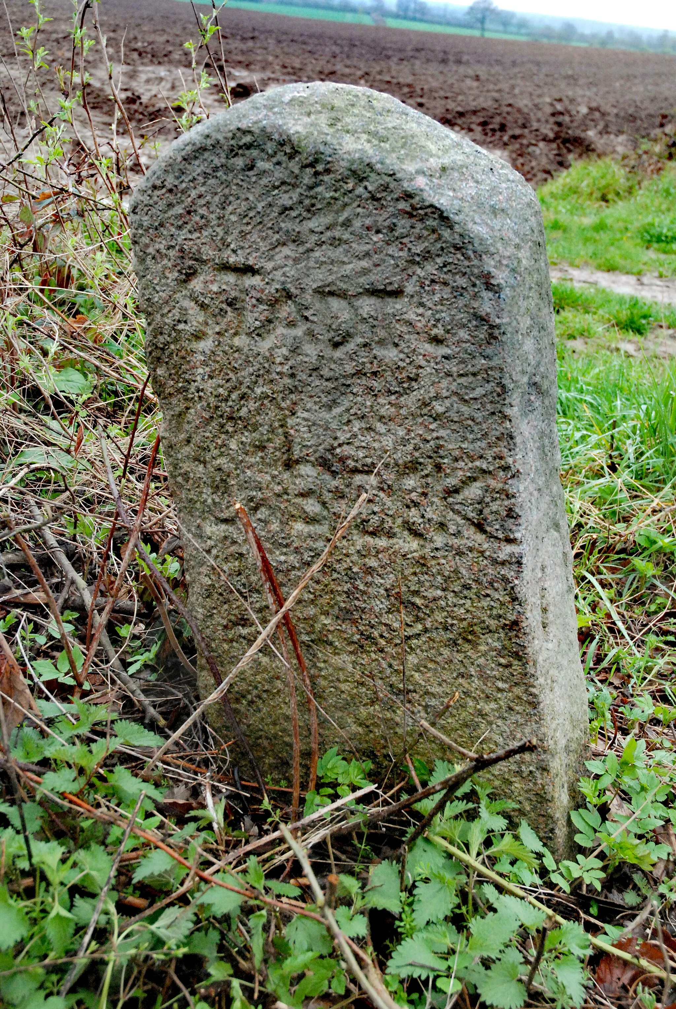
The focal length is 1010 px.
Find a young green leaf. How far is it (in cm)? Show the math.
Position in the image: (415, 960)
Edges: (390, 957), (448, 961)
Apparent size = √((448 − 390)² + (961 − 957)²) = 58 px
True size ≈ 4.5 cm
Distance from the camera = focal length × true size / apparent size = 1010 × 4.5 / 58 = 78.4 cm
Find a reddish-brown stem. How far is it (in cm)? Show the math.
Position in the image: (188, 619)
Edges: (100, 435), (264, 795)
Apparent size = √((264 − 100)² + (795 − 435)²) = 396 px
True size ≈ 38.0 cm
Distance from the camera = focal length × true size / apparent size = 1010 × 38.0 / 396 = 96.9 cm
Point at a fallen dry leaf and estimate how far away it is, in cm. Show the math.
Position in the image: (627, 972)
Edges: (598, 986), (673, 939)
Apparent size = √((673 − 598)² + (986 − 939)²) = 89 px
True size ≈ 7.5 cm
Distance from the camera = focal length × true size / apparent size = 1010 × 7.5 / 89 = 85.1 cm
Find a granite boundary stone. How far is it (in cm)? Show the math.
Position in the image: (338, 379)
Edges: (277, 89), (556, 845)
Apparent size = √((556 − 277)² + (845 − 89)²) = 806 px
True size ≈ 68.9 cm
Distance from the camera = focal length × true size / apparent size = 1010 × 68.9 / 806 = 86.3 cm
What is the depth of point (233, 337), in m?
0.878
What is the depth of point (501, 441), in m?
0.827
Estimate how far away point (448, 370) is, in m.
0.823
